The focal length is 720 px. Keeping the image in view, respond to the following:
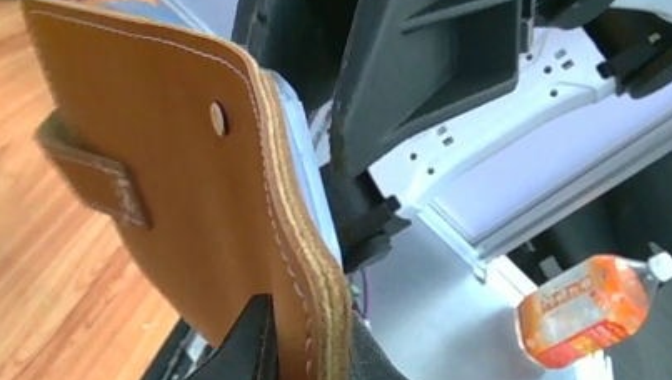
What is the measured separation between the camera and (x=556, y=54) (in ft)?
1.79

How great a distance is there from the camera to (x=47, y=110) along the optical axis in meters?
0.59

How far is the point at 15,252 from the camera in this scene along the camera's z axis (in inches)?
19.71

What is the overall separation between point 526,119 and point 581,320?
403 mm

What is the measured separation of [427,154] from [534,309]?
42.8 centimetres

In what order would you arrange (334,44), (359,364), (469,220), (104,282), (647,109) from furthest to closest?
1. (469,220)
2. (647,109)
3. (104,282)
4. (334,44)
5. (359,364)

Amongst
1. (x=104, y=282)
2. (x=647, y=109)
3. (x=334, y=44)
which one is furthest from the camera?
(x=647, y=109)

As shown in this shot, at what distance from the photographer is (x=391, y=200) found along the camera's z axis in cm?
58.1

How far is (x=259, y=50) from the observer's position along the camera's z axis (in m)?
0.16

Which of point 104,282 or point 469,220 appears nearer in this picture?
point 104,282

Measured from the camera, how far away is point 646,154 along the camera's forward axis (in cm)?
85.6

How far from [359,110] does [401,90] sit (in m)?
0.02

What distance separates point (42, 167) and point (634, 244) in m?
2.42

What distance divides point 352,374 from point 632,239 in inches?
108.02

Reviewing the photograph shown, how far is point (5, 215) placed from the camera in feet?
1.68

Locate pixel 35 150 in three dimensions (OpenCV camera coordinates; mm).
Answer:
(-238, -31, 564)

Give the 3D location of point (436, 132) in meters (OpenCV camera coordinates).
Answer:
(0.078, -0.045, 0.575)

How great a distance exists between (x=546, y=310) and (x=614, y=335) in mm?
87

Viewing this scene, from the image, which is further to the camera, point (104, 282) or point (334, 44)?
point (104, 282)

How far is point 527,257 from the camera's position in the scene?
2552 mm

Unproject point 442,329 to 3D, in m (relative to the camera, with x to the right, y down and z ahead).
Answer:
(0.121, 0.160, 0.821)

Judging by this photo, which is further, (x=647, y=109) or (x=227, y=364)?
(x=647, y=109)

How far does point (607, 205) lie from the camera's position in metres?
2.82
